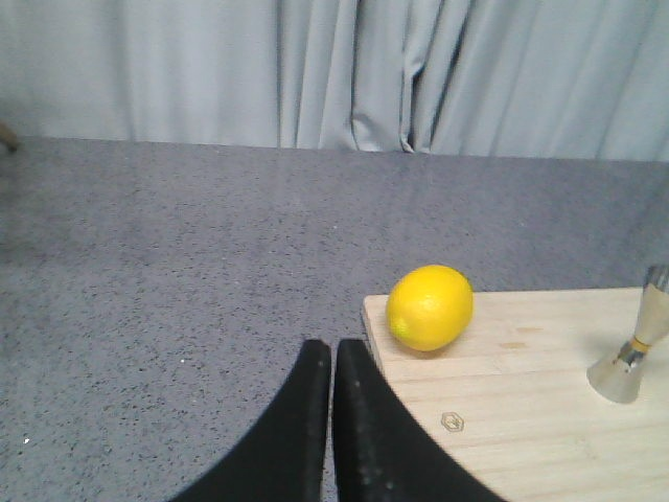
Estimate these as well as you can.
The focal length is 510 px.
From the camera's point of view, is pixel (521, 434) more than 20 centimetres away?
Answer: yes
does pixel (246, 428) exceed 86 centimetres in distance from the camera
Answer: no
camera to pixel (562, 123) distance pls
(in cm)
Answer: 81.4 centimetres
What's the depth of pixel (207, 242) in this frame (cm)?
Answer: 55.0 centimetres
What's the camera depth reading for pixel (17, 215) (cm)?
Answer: 54.4 centimetres
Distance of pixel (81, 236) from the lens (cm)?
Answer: 53.1 centimetres
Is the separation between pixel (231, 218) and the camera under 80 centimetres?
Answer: yes
